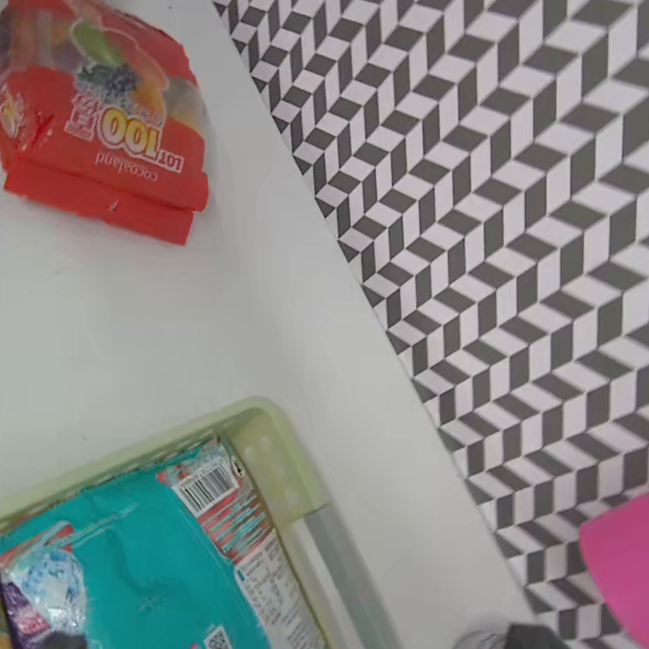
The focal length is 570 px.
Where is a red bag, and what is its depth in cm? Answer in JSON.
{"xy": [92, 89], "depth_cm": 36.9}
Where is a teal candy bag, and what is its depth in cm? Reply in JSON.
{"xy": [155, 563], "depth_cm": 25.6}
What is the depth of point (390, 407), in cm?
52.1
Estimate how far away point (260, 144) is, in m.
0.591
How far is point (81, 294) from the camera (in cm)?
38.6
